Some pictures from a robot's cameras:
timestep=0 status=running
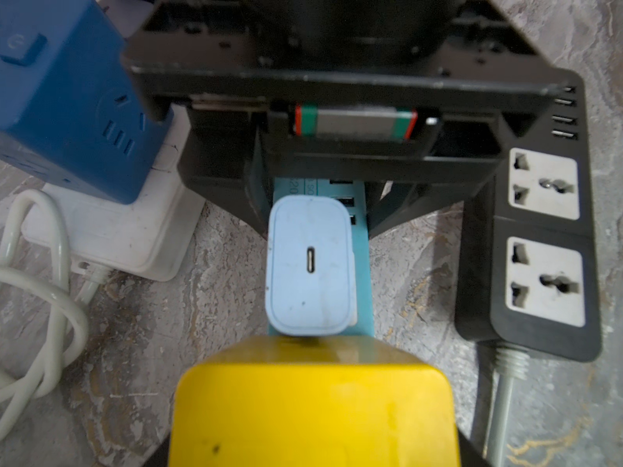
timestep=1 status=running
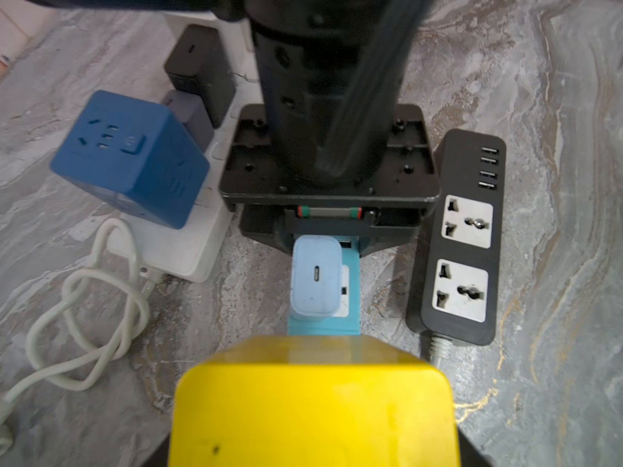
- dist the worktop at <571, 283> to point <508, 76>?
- roughly 0.202m
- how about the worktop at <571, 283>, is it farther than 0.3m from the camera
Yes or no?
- no
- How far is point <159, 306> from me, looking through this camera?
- roughly 0.215m
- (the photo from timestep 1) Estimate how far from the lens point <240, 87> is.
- roughly 0.247m
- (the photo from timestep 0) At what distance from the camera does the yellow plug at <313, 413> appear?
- roughly 0.048m
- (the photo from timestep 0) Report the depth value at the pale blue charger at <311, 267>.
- roughly 0.083m
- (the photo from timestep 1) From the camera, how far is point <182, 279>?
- roughly 0.221m
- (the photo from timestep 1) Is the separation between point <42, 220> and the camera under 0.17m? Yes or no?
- no
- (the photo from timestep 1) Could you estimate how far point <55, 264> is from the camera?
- roughly 0.233m
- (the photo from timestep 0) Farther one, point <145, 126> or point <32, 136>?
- point <145, 126>
